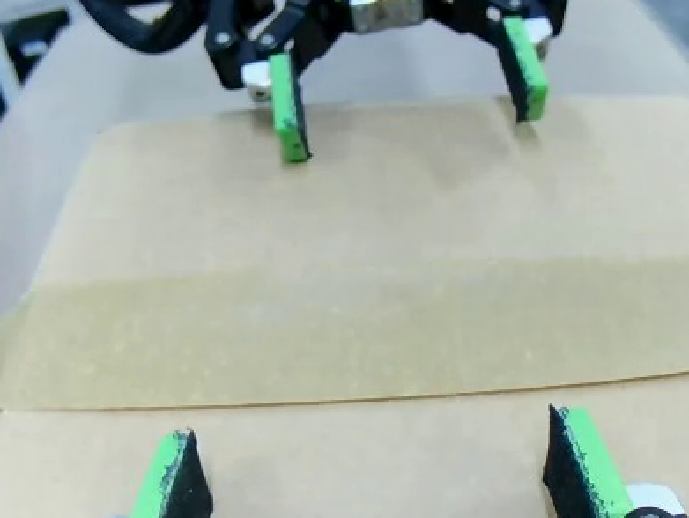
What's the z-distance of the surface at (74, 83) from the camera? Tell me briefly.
I'd estimate 513mm.

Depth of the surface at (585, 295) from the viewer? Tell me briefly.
Maybe 189mm.

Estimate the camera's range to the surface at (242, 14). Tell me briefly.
263mm, roughly.

